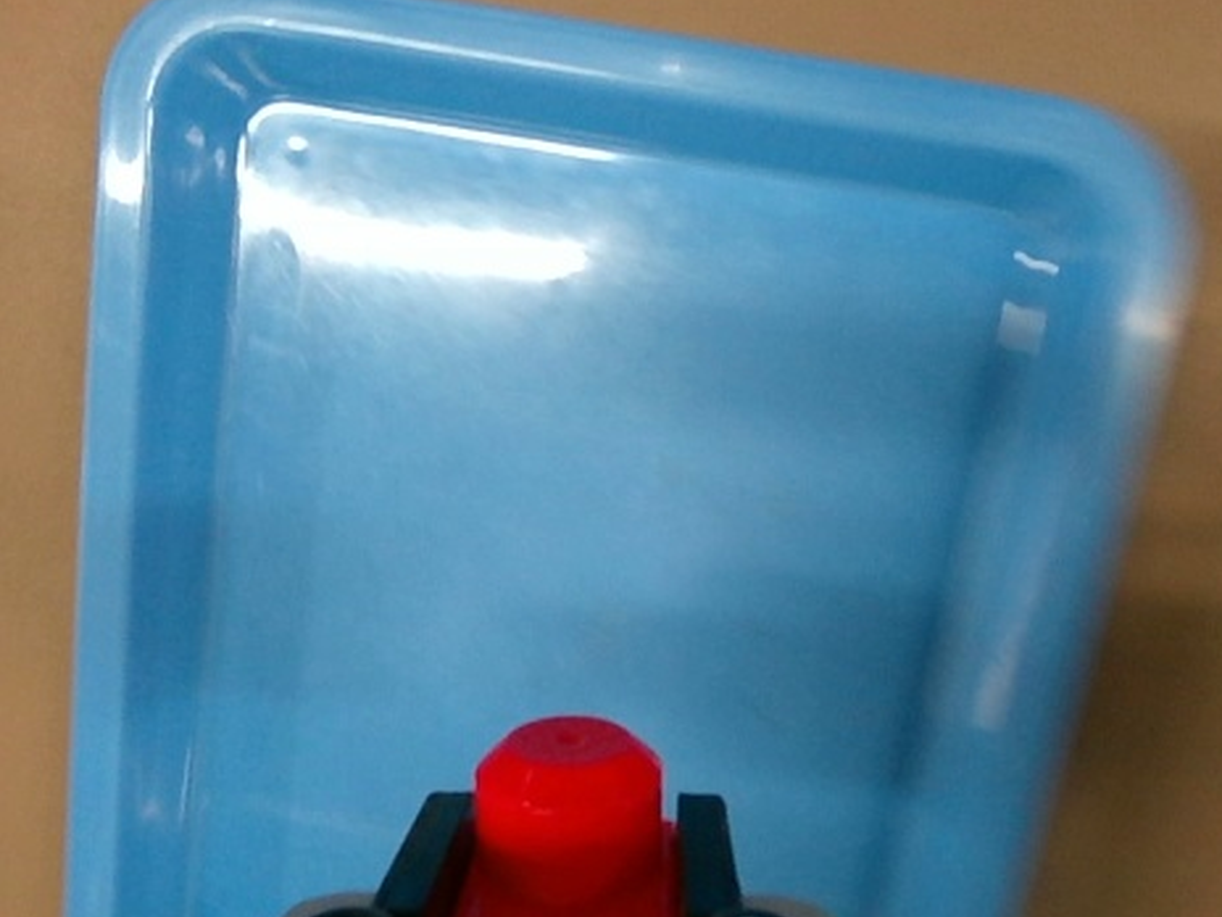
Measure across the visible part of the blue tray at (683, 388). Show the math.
Physical span ≈ 26.4 cm
Edge pixels: (84, 459), (1123, 511)
Apparent span = sqrt((1123 - 84)^2 + (511 - 459)^2) = 1040 px
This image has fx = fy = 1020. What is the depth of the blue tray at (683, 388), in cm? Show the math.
Depth = focal length * physical span / apparent span = 1020 * 26.4 / 1040 = 25.9 cm
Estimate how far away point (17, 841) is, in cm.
31.8
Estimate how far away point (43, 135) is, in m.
0.272
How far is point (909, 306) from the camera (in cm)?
27.0
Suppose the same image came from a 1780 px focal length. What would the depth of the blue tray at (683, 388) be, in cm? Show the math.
Depth = focal length * physical span / apparent span = 1780 * 26.4 / 1040 = 45.2 cm
